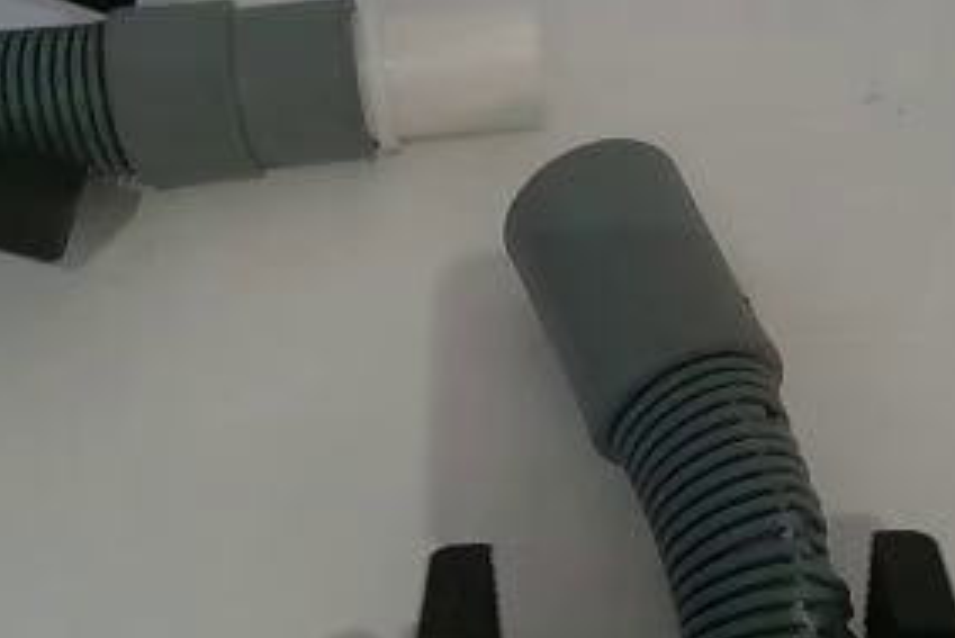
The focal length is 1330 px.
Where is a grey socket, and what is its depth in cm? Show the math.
Pixel: (619, 254)
Edges: (546, 324), (714, 238)
Size in the image = sqrt((714 - 546)^2 + (324 - 238)^2) = 189 px
Real size ≈ 2.4 cm
Depth = focal length * real size / size in the image = 1330 * 2.4 / 189 = 16.9 cm
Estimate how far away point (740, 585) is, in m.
0.16
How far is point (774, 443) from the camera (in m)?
0.16
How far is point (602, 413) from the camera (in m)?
0.16
